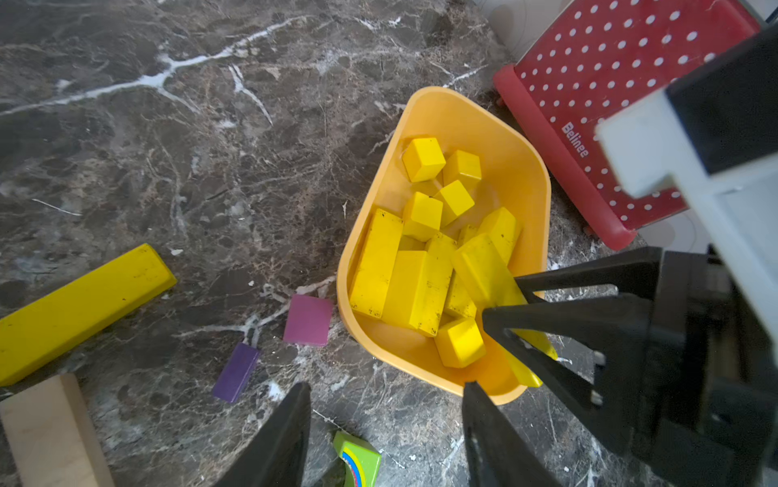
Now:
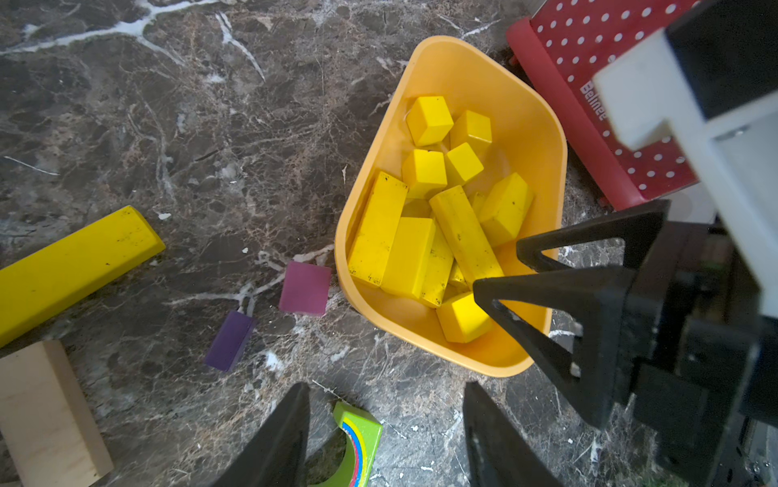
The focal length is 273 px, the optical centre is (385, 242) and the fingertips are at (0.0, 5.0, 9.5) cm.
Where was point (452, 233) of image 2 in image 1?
[447, 264]
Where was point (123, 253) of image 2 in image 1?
[138, 288]
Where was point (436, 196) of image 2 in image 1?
[430, 230]
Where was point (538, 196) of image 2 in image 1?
[525, 228]
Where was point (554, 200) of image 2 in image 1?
[541, 232]
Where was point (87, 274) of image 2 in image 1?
[104, 309]
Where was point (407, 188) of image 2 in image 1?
[403, 223]
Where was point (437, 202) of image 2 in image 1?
[431, 236]
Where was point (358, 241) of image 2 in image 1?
[358, 276]
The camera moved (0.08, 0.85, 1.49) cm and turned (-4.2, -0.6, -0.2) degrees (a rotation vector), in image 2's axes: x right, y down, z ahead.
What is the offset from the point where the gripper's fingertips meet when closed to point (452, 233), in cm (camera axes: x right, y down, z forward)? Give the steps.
In image 1: (447, 264)
Lens distortion: small, but non-square pixels can throw off triangulation
Depth ≈ 23.0 cm
Right of the camera = (x − centre x) × depth / focal length = (452 − 385) × 23.0 / 273 = 5.6 cm
Down from the camera = (y − centre y) × depth / focal length = (233 − 242) × 23.0 / 273 = -0.8 cm
Offset = (right, down, depth) − fingertips = (5.6, -0.8, 23.0) − (0.0, 5.0, 9.5) = (5.6, -5.8, 13.5) cm
Would the fingertips close on that exact spot? no
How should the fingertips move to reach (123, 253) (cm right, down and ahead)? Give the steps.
In image 1: (138, 288)
Lens distortion: small
With the camera's turn undone = (138, 288) rotated by (4.2, 0.6, 0.2) degrees = (145, 266)
Parallax in x = 145 − 123 = 22 px
Pixels from centre = 145 − 385 = -240 px
Depth = (focal length × move right − pixels from centre × move ahead) / parallax = (273 × 0.08 − (-240) × 1.49) / 22 = (21.84 − (-357.6)) / 22 = 379.44 / 22 = 17.2 cm
Right of the camera = (x − centre x) × depth / focal length = (123 − 385) × 17.2 / 273 = -16.5 cm
Down from the camera = (y − centre y) × depth / focal length = (253 − 242) × 17.2 / 273 = 0.7 cm
Offset = (right, down, depth) − fingertips = (-16.5, 0.7, 17.2) − (0.0, 5.0, 9.5) = (-16.5, -4.3, 7.7) cm
Would the fingertips close on that exact spot? no
